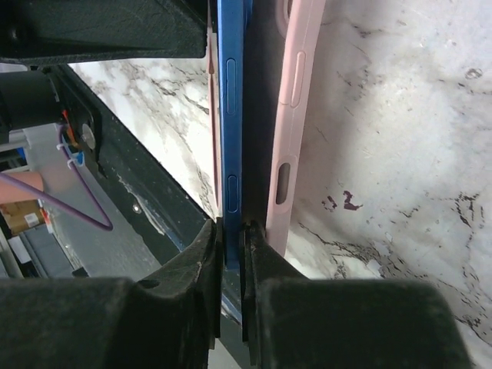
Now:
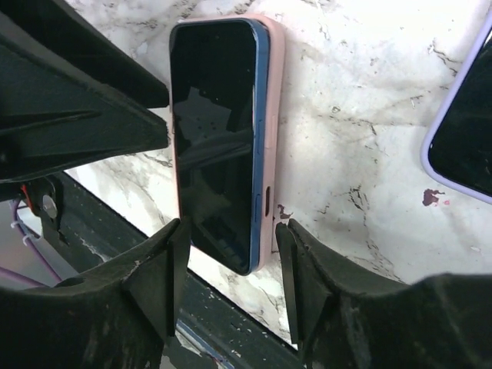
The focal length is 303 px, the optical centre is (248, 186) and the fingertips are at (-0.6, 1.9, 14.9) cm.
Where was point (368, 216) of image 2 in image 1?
[477, 237]
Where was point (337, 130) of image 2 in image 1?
[466, 107]
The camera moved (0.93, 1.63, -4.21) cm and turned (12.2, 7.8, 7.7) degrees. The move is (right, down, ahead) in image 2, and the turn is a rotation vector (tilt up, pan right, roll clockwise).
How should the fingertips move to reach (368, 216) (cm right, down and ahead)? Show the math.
Same point in image 1: (477, 237)
Lens distortion: small
With the camera's turn undone = (477, 237) rotated by (-12.2, -7.8, -7.7) degrees = (435, 271)
Parallax in x = 435 - 368 = 67 px
Pixels from centre = 435 - 248 = 187 px
Depth = (focal length · move right - pixels from centre · move ahead) / parallax = (303 · 0.93 - 187 · (-4.21)) / 67 = (281.79 - (-787.27)) / 67 = 1069.06 / 67 = 16.0 cm
Right of the camera = (x - centre x) · depth / focal length = (368 - 248) · 16.0 / 303 = 6.3 cm
Down from the camera = (y - centre y) · depth / focal length = (216 - 186) · 16.0 / 303 = 1.6 cm
From the fingertips = (right, down, depth) - fingertips = (6.3, 1.6, 16.0) - (-0.6, 1.9, 14.9) = (6.9, -0.3, 1.1) cm
Between the fingers? no
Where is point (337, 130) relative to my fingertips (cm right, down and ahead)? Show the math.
Same point in image 1: (466, 107)
Lens distortion: small
With the camera's turn undone = (466, 107) rotated by (-12.2, -7.8, -7.7) degrees = (395, 154)
Parallax in x = 395 - 337 = 58 px
Pixels from centre = 395 - 248 = 147 px
Depth = (focal length · move right - pixels from centre · move ahead) / parallax = (303 · 0.93 - 147 · (-4.21)) / 58 = (281.79 - (-618.87)) / 58 = 900.66 / 58 = 15.5 cm
Right of the camera = (x - centre x) · depth / focal length = (337 - 248) · 15.5 / 303 = 4.6 cm
Down from the camera = (y - centre y) · depth / focal length = (130 - 186) · 15.5 / 303 = -2.9 cm
From the fingertips = (right, down, depth) - fingertips = (4.6, -2.9, 15.5) - (-0.6, 1.9, 14.9) = (5.2, -4.8, 0.6) cm
Between the fingers? no
